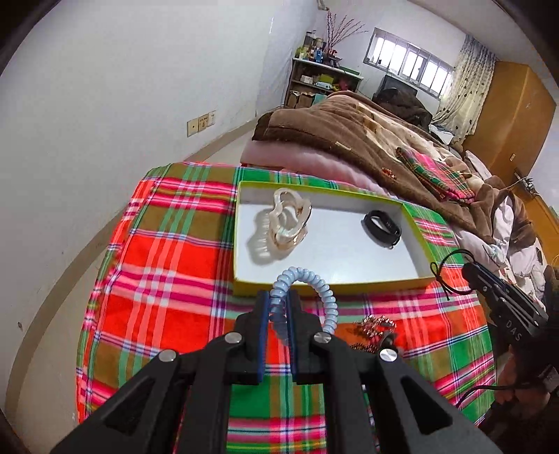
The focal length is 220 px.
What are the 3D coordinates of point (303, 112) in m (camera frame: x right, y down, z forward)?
(0.077, -0.353, 0.516)

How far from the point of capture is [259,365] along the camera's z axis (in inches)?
2.61

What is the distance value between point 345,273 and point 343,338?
8.2 cm

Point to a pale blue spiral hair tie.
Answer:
(307,290)

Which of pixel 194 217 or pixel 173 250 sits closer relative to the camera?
pixel 173 250

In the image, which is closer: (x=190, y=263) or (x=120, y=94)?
(x=190, y=263)

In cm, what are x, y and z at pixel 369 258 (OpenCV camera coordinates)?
(12.6, 2.4, 27.1)

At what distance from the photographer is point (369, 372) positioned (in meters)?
0.061

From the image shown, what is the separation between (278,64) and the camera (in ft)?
4.714

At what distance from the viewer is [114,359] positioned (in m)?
0.133

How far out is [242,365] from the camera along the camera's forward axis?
0.219 ft

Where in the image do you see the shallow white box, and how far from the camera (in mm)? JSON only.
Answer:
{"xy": [245, 244], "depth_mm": 251}

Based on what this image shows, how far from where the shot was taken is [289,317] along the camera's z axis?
9.6cm

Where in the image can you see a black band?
(382,228)

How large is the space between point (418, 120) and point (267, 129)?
2.161 m

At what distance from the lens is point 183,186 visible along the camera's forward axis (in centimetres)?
29.5

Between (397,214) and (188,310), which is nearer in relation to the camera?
(188,310)

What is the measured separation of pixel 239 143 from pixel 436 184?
132.1cm

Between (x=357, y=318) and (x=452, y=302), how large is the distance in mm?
194

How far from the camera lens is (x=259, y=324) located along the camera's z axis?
8.6 centimetres
